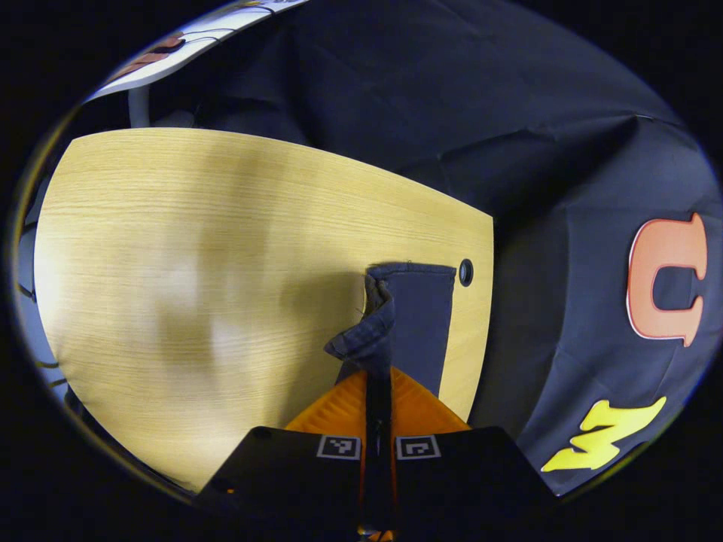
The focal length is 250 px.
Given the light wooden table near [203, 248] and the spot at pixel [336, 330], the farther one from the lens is the spot at pixel [336, 330].
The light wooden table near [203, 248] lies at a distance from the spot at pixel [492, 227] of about 56 centimeters.
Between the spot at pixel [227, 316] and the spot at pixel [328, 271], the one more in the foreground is the spot at pixel [227, 316].
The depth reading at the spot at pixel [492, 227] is 50 centimeters.
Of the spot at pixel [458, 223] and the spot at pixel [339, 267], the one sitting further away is the spot at pixel [458, 223].
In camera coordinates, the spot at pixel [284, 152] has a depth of 21 centimeters.
